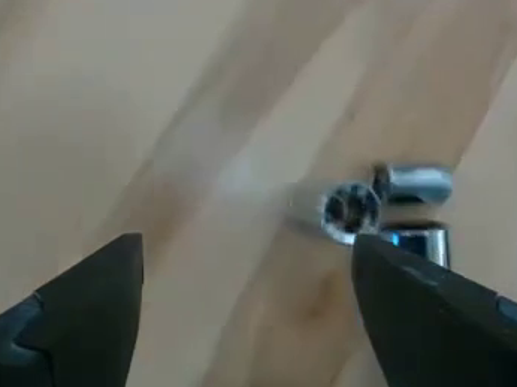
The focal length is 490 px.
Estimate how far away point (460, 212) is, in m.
0.157
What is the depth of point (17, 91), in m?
0.133
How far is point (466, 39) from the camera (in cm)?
15.8
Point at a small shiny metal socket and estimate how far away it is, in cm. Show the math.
Location: (408, 184)
Opposite edges: (372, 183), (452, 183)
Apparent span = 452 - 372 = 80 px
Actual span ≈ 2.3 cm
Distance = focal length · actual span / apparent span = 490 · 2.3 / 80 = 14.1 cm
